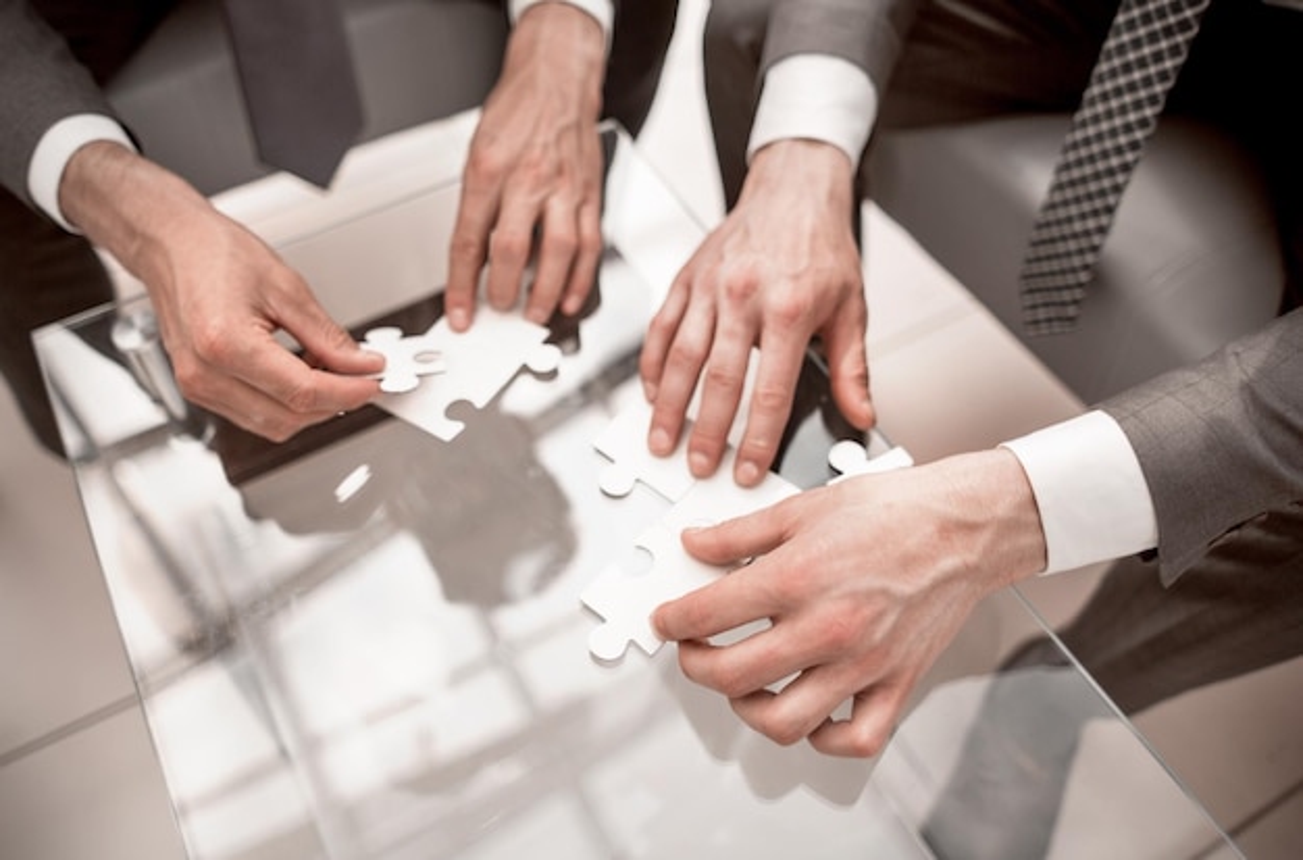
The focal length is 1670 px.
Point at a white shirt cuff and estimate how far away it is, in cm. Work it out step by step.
Pixel: (1087, 492)
Edges: (1060, 423), (1114, 557)
Size in the image = sqrt((1114 - 1060)^2 + (557 - 423)^2) = 144 px
Actual size ≈ 6.3 cm
Distance = focal length * actual size / size in the image = 1670 * 6.3 / 144 = 73.1 cm
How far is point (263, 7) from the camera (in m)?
0.90
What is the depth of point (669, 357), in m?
0.81
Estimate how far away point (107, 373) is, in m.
0.87
